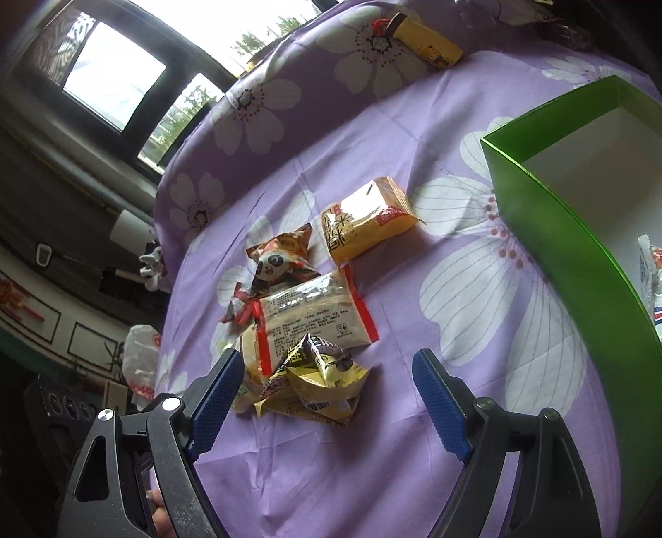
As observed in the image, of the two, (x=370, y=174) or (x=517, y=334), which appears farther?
(x=370, y=174)

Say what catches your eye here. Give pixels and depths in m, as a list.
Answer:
- crumpled yellow-brown packet [315, 381]: 0.138 m
- overlapping red-edged packet [315, 315]: 0.199 m

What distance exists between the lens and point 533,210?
9.9 centimetres

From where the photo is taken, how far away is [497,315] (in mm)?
133

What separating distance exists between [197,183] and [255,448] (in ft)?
1.937

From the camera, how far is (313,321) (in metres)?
0.197

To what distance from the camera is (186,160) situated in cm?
51.0

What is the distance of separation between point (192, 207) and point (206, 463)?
0.591m

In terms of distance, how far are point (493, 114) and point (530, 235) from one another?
18.8cm

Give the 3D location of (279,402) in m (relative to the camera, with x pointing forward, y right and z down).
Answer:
(0.143, -0.030, 0.073)

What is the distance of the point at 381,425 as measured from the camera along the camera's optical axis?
0.147 m

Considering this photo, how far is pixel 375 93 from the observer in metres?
0.385

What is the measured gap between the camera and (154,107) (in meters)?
0.786

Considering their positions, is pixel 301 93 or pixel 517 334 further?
pixel 301 93

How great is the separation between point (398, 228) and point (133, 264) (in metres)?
1.376

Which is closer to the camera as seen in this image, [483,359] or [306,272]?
[483,359]

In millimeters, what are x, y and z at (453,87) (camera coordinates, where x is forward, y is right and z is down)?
(247, 175, -275)

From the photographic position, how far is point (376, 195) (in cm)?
21.3
